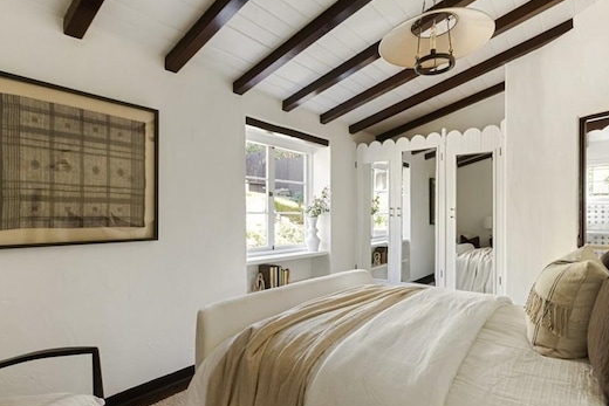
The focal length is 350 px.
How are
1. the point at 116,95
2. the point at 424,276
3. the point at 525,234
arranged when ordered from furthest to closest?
the point at 424,276, the point at 525,234, the point at 116,95

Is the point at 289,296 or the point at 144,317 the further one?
the point at 144,317

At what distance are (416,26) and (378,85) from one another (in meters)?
1.89

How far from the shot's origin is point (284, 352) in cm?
130

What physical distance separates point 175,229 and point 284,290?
1.08 meters

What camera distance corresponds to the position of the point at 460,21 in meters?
1.53

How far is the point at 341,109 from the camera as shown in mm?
3798

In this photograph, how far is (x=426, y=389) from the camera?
0.99 meters

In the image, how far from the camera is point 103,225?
2.15 m

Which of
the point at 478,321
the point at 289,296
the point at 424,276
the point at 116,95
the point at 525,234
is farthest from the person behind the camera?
the point at 424,276

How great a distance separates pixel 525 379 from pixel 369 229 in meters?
3.38

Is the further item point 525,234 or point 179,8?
point 525,234

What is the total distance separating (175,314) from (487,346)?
2.05 meters

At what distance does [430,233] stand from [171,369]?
2.99 m

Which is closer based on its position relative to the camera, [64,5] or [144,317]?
[64,5]

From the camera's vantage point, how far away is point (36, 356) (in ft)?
4.79

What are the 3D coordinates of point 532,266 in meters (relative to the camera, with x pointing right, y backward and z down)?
(2.11, -3.16, 0.59)

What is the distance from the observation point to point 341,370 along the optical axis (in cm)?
113

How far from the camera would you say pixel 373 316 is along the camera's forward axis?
163 cm

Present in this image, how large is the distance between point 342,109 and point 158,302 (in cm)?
258

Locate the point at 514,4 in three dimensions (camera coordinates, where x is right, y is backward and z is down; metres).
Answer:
(1.55, -2.57, -1.46)

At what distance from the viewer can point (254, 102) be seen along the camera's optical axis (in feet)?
10.5

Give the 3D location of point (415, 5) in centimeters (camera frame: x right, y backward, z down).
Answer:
(77, -246, -137)
